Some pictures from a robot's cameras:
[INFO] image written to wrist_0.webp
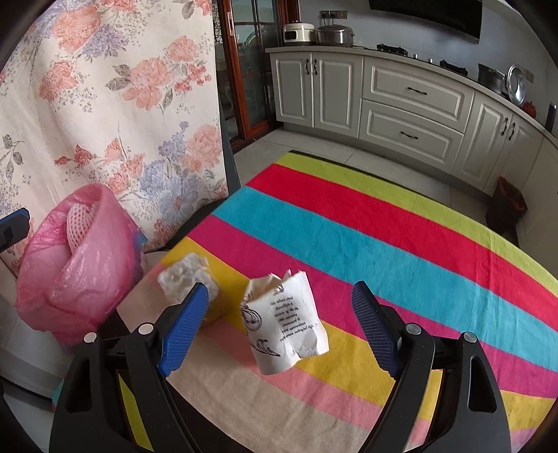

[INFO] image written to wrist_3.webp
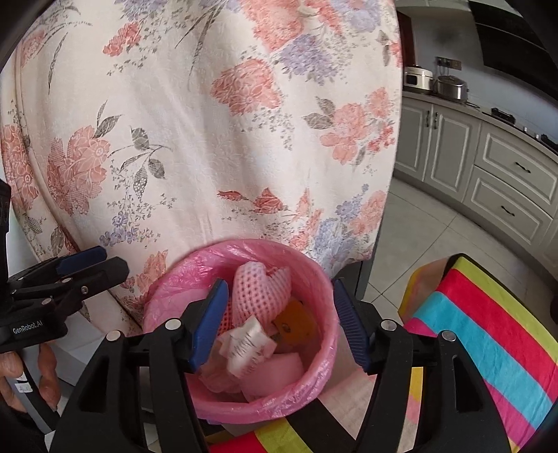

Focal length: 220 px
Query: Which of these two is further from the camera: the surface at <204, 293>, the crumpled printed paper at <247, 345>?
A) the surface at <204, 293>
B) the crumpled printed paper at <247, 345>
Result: A
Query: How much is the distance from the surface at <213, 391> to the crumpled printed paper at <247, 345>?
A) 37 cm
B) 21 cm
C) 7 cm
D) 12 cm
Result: D
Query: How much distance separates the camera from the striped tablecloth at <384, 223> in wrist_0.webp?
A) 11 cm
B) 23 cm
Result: B
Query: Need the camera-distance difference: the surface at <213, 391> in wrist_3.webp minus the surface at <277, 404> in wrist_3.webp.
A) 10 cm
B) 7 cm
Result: A
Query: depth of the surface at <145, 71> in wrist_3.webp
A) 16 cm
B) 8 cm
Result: A
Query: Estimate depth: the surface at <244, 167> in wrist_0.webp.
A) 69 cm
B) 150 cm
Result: B
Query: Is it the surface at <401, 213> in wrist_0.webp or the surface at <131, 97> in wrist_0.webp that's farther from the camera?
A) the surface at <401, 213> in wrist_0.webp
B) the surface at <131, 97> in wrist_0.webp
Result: B
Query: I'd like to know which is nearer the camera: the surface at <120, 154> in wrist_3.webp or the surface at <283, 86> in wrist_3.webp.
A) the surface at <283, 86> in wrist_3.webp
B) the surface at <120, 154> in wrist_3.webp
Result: B
